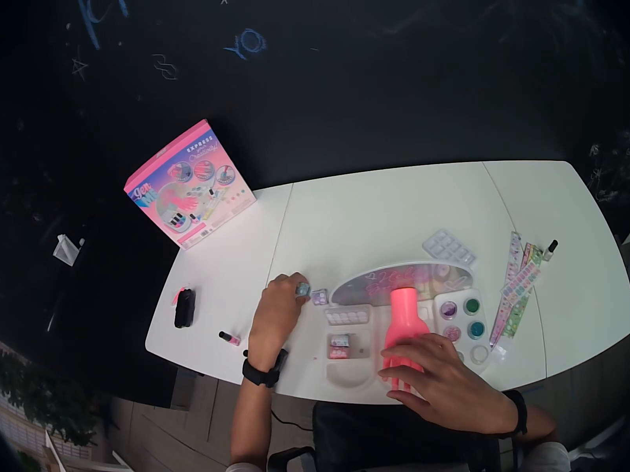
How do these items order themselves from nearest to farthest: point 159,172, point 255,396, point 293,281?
point 255,396 < point 293,281 < point 159,172

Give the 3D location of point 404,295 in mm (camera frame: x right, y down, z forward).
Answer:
(141, 94, 355)

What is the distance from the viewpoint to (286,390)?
0.38 metres

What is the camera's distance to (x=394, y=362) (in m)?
0.32

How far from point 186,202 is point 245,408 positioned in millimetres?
562

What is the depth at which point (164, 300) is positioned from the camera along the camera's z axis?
610 millimetres

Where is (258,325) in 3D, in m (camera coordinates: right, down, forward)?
(-0.089, 0.142, 0.358)

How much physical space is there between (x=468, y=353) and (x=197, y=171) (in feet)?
2.42

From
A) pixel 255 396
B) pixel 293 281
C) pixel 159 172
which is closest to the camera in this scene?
pixel 255 396

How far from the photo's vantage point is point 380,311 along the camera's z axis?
0.40m

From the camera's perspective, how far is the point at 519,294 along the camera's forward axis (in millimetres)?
332

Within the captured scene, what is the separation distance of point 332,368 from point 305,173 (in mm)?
526

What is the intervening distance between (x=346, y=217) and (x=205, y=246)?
429 mm

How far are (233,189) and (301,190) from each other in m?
0.20

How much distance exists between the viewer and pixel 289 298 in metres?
0.39

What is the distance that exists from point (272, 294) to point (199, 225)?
445 millimetres

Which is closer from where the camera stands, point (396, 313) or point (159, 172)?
point (396, 313)

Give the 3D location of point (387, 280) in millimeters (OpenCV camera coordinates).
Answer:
(103, 63, 332)

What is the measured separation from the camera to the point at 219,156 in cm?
60.7

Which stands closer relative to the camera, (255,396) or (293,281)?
(255,396)

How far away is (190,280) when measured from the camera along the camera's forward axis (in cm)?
63.0

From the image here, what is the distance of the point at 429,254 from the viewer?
46.2 centimetres

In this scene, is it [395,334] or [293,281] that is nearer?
[395,334]
